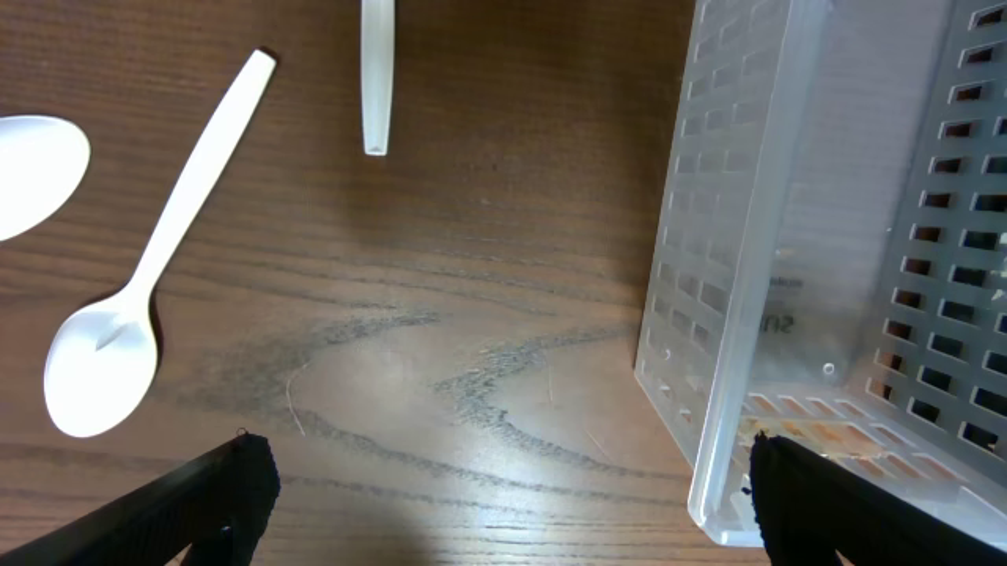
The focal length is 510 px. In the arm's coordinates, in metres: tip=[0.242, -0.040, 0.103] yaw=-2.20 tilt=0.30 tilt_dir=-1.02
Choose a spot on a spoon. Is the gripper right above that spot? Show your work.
Spoon: pixel (43, 143)
Spot straight below the gripper: (472, 315)
Error right in the image ≈ -0.151 m
Error up in the image ≈ 0.065 m
Image right, in the arm's axes = (cos(yaw), sin(yaw)) = (cos(-2.20), sin(-2.20)) = (-0.589, -0.808)
Image up, in the arm's axes = (-sin(yaw), cos(yaw)) = (0.808, -0.589)
Move = error right · image right + error up · image up = -0.151 · (-0.589, -0.808) + 0.065 · (0.808, -0.589) = (0.141, 0.084) m
Target = tip + move = (0.242, -0.040) + (0.141, 0.084) = (0.383, 0.044) m
Distance to move = √(0.141² + 0.084²) = 0.164 m
Lined up (within 0.02 m)? 0.164 ≥ 0.02, so no
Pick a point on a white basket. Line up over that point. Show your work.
White basket: pixel (823, 337)
Spot straight below the gripper: (472, 315)
Error right in the image ≈ 0.156 m
Error up in the image ≈ -0.012 m
Image right, in the arm's axes = (cos(yaw), sin(yaw)) = (cos(-2.20), sin(-2.20)) = (-0.589, -0.808)
Image up, in the arm's axes = (-sin(yaw), cos(yaw)) = (0.808, -0.589)
Move = error right · image right + error up · image up = 0.156 · (-0.589, -0.808) + (-0.012) · (0.808, -0.589) = (-0.102, -0.119) m
Target = tip + move = (0.242, -0.040) + (-0.102, -0.119) = (0.140, -0.159) m
Distance to move = √((-0.102)² + (-0.119)²) = 0.157 m
Lined up before the move (within 0.02 m)? 0.157 ≥ 0.02, so no
